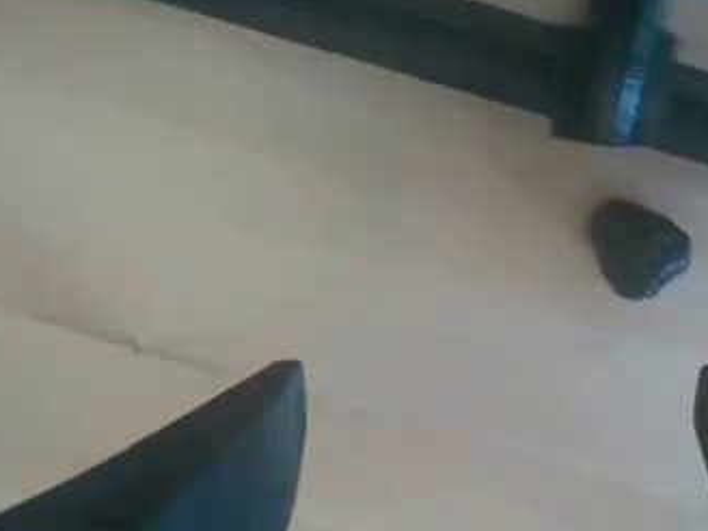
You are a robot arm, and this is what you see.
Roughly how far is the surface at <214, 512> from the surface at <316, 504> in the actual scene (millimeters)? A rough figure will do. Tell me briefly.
Around 150 mm, point to point.
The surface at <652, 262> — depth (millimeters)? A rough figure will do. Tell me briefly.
The depth is 170 mm.
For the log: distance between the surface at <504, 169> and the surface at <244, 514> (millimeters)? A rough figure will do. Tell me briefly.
Estimated: 127 mm.
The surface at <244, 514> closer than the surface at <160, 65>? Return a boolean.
True
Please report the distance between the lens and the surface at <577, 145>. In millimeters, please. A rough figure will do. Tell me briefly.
I'd estimate 184 mm.
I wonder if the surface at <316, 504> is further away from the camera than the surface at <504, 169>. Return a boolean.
True
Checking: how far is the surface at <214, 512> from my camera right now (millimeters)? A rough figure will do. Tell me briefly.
82 mm.
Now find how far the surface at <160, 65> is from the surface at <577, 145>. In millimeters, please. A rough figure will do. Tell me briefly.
The distance is about 113 mm.
